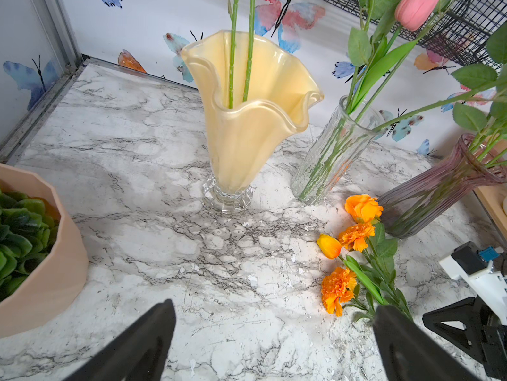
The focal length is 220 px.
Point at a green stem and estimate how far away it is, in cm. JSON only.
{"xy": [250, 53], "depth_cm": 24.7}
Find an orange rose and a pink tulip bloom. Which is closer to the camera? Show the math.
Orange rose: pixel (363, 207), depth: about 41.7 cm
Pink tulip bloom: pixel (415, 10), depth: about 24.3 cm
Comparison: 24.3 < 41.7
Closer to the camera: pink tulip bloom
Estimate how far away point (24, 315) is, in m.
0.189
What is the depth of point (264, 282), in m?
0.340
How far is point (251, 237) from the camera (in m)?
0.370
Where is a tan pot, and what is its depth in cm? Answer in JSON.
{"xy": [53, 285], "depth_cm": 19.6}
